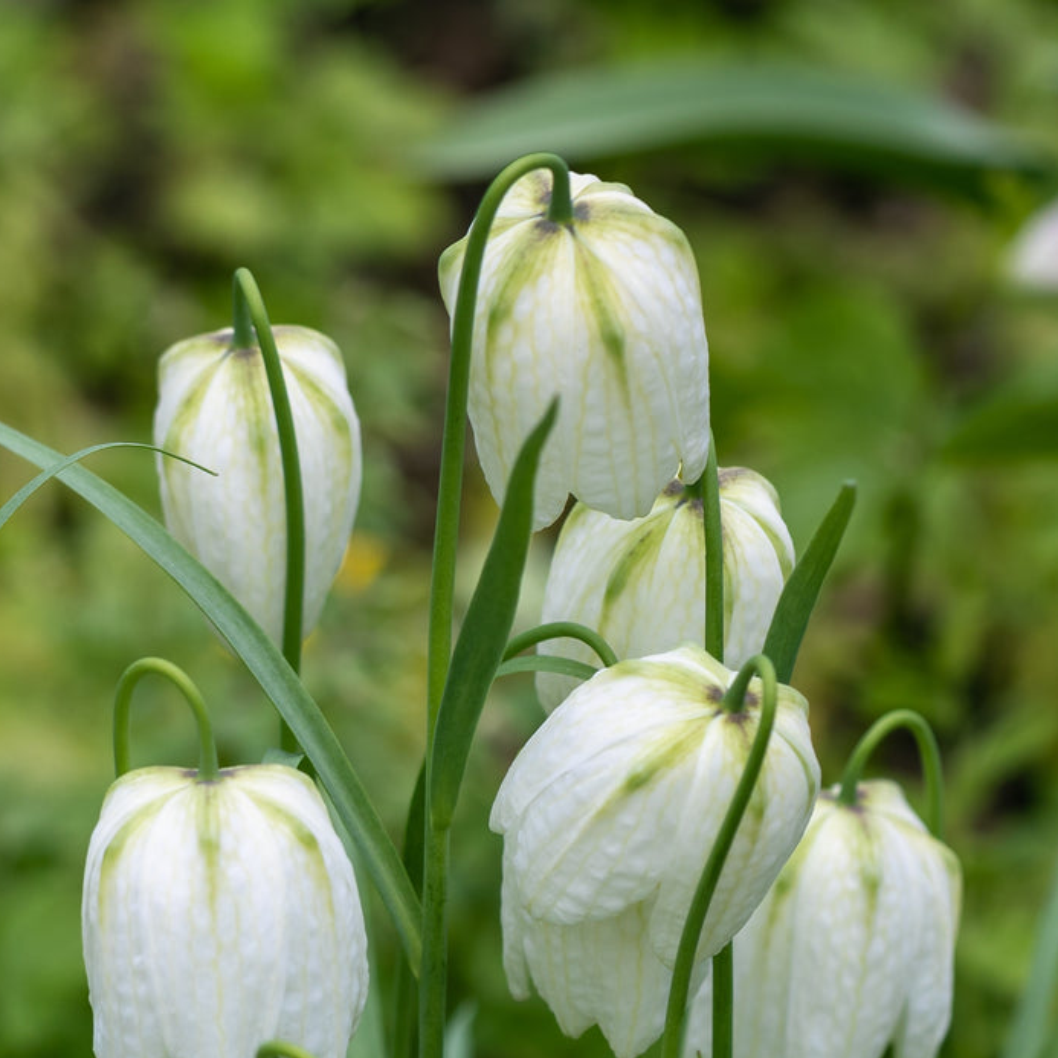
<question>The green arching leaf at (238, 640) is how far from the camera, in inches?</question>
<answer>Estimated at 12.0 in.</answer>
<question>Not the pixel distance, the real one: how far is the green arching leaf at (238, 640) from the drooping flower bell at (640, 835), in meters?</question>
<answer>I'd say 0.048 m.</answer>
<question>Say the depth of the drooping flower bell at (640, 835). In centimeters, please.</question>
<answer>About 28.8 cm from the camera.</answer>
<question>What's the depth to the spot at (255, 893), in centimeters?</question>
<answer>28.6 cm, roughly.</answer>
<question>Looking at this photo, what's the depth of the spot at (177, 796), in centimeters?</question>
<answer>Close to 29.0 cm.</answer>
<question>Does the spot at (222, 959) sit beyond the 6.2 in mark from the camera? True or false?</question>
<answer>true</answer>
